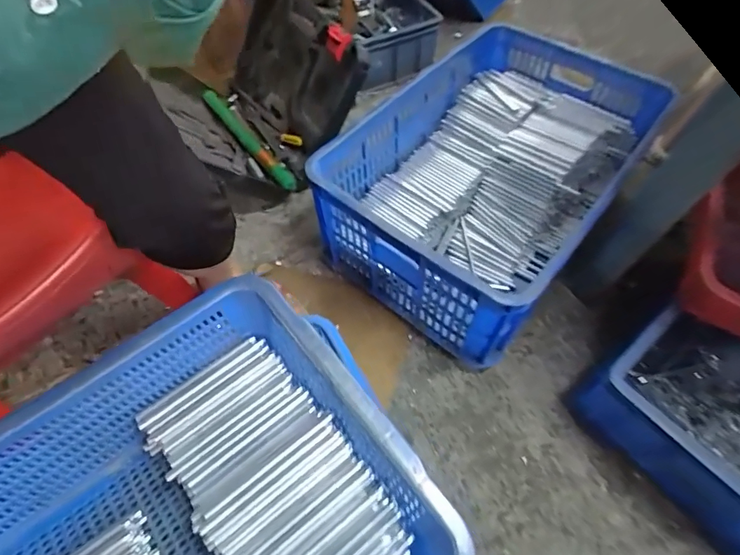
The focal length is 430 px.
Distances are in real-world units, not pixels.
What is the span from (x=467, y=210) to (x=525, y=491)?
0.547 metres

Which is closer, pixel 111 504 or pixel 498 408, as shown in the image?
pixel 111 504

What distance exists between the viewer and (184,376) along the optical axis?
47.2 cm

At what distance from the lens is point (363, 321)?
0.852 metres

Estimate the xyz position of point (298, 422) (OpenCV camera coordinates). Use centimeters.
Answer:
(-7.6, 15.2, 45.1)

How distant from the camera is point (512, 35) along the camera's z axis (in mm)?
947

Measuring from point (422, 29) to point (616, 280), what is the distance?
2.831 ft

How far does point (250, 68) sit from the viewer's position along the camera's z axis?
1.155 metres

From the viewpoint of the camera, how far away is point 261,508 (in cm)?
40.9

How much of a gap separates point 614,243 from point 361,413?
2.447 ft

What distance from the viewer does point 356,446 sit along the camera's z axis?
41.7cm

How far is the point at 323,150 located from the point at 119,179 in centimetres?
36.9

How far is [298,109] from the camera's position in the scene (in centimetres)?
103.9

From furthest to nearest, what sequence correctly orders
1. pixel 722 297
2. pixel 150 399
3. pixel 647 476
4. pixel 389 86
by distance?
1. pixel 389 86
2. pixel 647 476
3. pixel 722 297
4. pixel 150 399

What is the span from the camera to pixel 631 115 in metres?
0.897

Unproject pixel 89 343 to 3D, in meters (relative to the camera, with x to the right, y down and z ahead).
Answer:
(-0.548, 0.128, 0.838)

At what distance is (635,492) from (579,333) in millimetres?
286

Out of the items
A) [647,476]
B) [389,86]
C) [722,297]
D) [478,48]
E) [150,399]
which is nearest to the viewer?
[150,399]

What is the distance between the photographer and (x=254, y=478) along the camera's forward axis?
422mm

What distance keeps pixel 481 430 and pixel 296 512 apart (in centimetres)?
41.9

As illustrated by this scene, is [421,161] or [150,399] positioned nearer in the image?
[150,399]

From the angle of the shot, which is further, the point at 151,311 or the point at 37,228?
the point at 151,311

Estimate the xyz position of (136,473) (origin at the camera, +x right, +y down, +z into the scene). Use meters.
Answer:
(-0.258, 0.216, 0.474)
